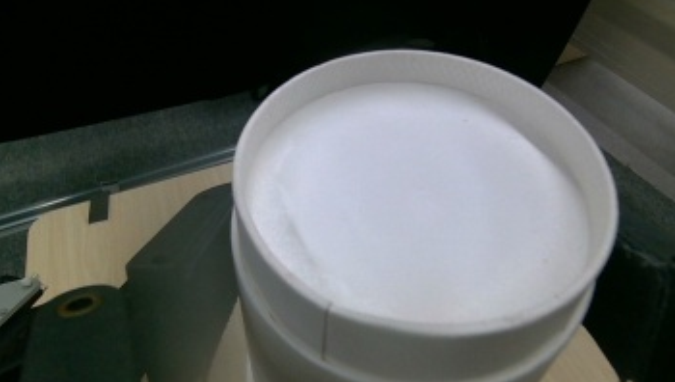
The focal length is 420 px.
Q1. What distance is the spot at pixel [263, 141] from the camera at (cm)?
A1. Around 8.1cm.

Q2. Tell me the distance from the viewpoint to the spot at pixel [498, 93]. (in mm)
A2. It's about 89mm away.

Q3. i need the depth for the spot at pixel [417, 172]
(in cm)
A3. It's 8.0cm away.

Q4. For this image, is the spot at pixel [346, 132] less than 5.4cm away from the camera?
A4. nope

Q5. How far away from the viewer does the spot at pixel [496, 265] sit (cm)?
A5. Roughly 6.9cm.

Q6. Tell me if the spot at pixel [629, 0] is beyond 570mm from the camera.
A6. yep

